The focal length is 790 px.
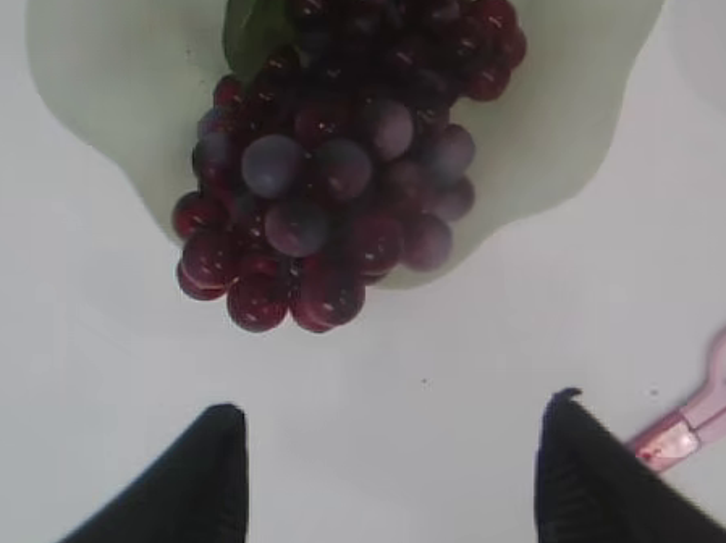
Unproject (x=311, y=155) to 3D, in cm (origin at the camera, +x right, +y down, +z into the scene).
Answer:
(-1.5, -3.3, 22.9)

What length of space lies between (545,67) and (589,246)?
8.1 centimetres

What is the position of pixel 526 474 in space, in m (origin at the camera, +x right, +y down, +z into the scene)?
(0.071, 0.088, 0.348)

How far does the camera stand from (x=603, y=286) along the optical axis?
340mm

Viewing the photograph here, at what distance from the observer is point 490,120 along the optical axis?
31.3cm

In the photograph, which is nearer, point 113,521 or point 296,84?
point 113,521

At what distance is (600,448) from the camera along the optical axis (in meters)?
0.101

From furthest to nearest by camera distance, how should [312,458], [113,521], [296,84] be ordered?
[312,458]
[296,84]
[113,521]

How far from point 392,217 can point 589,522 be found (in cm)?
14.4

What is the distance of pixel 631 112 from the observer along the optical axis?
332 millimetres

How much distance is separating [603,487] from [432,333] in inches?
9.67

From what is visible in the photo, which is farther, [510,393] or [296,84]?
[510,393]

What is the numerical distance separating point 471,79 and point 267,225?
0.333 feet

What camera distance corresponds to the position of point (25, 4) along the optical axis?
1.021ft

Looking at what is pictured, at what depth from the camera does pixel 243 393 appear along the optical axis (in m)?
0.335

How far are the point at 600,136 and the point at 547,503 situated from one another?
0.642 feet

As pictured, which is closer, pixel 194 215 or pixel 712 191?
pixel 194 215

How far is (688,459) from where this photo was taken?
1.153 feet

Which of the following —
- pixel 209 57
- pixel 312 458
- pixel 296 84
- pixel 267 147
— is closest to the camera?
pixel 267 147

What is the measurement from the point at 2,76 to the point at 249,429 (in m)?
0.172

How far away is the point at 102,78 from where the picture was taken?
27.5cm

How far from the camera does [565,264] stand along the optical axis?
33.8cm

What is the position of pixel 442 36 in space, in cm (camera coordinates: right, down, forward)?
(2.7, -8.0, 27.0)
